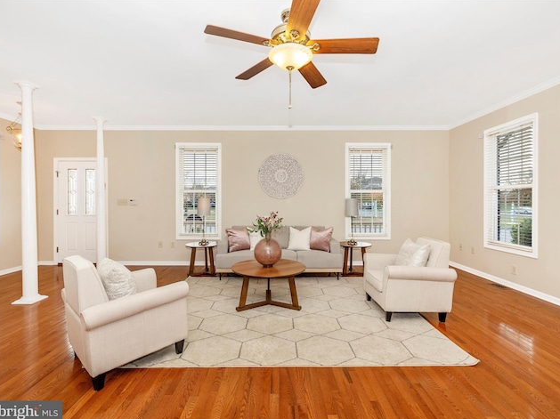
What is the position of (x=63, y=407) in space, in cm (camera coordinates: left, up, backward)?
(135, -124, -167)

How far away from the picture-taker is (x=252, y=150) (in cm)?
547

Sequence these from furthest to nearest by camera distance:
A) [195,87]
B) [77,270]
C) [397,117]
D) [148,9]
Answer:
[397,117]
[195,87]
[148,9]
[77,270]

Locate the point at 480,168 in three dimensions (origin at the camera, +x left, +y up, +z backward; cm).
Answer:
(-344, 70, -467)

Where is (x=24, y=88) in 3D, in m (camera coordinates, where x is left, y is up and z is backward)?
(3.23, 1.53, -3.38)

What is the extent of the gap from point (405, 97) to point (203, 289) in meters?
4.10

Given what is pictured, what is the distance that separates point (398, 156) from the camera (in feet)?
18.0

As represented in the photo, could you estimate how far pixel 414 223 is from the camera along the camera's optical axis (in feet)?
18.1

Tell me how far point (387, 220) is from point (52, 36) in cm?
559

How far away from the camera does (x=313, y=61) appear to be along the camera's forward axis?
9.72 feet

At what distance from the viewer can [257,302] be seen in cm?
346

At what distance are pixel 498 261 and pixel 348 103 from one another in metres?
3.42

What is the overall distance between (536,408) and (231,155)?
16.9ft

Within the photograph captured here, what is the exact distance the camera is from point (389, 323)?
2.88 m

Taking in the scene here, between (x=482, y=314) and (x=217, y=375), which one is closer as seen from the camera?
(x=217, y=375)

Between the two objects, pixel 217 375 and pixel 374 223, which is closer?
pixel 217 375

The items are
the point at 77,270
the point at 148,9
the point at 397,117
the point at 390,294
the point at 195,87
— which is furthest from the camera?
the point at 397,117

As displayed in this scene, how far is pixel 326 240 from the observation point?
15.5ft

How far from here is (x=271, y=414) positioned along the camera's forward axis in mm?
1630

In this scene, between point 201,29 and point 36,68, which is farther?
point 36,68

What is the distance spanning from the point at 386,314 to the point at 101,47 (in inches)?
158

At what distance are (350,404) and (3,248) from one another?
601cm

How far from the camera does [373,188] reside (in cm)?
559
